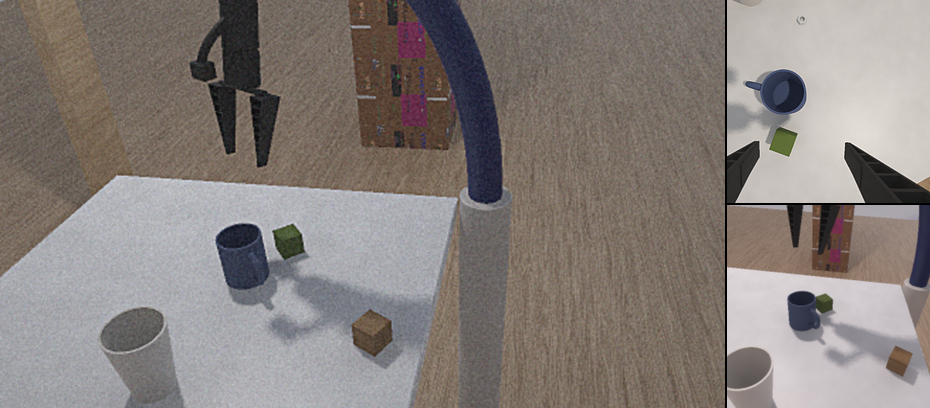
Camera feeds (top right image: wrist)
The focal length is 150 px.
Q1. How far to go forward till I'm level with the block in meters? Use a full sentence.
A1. The axial distance from the jaws to the block is 0.126 m.

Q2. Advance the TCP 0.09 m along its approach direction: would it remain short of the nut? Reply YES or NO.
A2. YES

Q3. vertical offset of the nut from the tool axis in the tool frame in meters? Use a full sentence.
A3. In tool coordinates, the vertical delta from the gripper's pointing axis to the nut is 0.186 m up.

